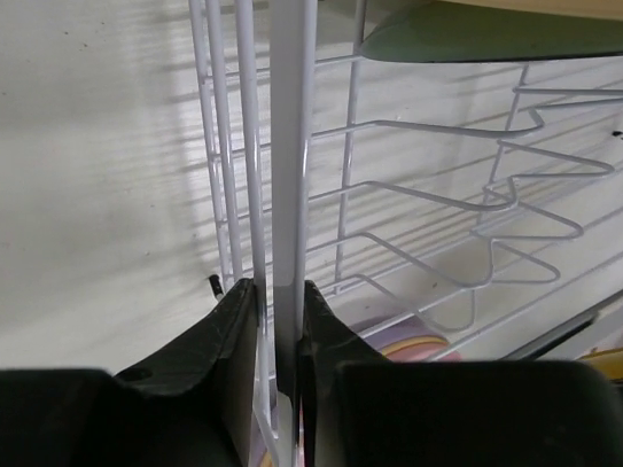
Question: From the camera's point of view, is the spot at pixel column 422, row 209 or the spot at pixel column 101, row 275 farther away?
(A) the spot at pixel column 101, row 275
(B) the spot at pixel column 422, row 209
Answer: (B) the spot at pixel column 422, row 209

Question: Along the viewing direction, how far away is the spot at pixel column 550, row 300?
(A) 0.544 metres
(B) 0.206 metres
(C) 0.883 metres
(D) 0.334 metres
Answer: (A) 0.544 metres

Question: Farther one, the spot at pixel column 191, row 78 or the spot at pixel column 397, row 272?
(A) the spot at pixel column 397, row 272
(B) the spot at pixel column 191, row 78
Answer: (A) the spot at pixel column 397, row 272

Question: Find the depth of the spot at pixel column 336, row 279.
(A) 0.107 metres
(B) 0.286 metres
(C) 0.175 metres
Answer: (B) 0.286 metres

